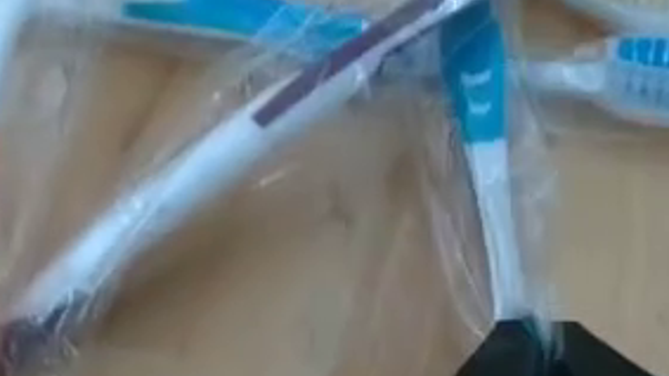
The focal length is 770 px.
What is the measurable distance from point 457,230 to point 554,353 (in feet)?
0.14

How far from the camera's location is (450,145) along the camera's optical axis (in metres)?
0.14

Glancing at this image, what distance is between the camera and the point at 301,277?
0.423 ft

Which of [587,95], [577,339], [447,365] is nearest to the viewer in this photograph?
[577,339]

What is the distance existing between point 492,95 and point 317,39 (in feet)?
0.12

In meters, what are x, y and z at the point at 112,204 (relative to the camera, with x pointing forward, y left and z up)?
(0.138, 0.037, -0.003)

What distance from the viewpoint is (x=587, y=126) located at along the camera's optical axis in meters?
0.14

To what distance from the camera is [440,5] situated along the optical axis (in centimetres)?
14.4

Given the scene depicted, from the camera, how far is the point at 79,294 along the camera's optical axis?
0.420 feet

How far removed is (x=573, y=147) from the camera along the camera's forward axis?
0.14 meters

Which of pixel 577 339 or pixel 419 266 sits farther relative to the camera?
pixel 419 266

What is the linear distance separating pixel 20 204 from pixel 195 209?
0.03 meters

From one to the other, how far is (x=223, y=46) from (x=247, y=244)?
45 mm

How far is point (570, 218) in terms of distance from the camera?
128 mm

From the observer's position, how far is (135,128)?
15.1 centimetres

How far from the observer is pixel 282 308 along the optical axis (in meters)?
0.13

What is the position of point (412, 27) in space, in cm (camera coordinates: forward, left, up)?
(14.3, -1.5, 3.0)

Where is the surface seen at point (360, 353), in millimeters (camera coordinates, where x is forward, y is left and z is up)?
(120, -4, -26)

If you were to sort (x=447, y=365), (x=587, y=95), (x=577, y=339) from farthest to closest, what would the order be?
(x=587, y=95) > (x=447, y=365) > (x=577, y=339)

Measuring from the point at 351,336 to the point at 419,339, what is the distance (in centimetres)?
1.1

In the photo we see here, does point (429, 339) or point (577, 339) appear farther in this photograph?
point (429, 339)

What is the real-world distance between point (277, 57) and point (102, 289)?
5.4cm

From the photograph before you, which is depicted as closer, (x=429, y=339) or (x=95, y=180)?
(x=429, y=339)
